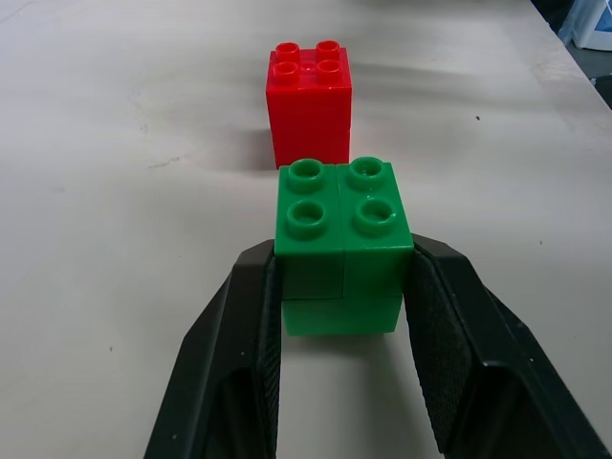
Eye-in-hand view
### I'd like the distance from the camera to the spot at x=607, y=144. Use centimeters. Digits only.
16.1

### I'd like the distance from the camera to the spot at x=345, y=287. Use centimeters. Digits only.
9.4

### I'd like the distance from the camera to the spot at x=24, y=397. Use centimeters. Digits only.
10.3

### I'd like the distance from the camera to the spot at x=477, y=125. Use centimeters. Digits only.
17.1

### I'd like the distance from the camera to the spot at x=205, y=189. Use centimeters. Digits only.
15.1

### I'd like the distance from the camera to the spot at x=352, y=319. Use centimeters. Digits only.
10.7

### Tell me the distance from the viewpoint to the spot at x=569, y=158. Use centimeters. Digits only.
15.6

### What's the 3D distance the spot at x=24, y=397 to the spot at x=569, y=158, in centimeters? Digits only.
21.0

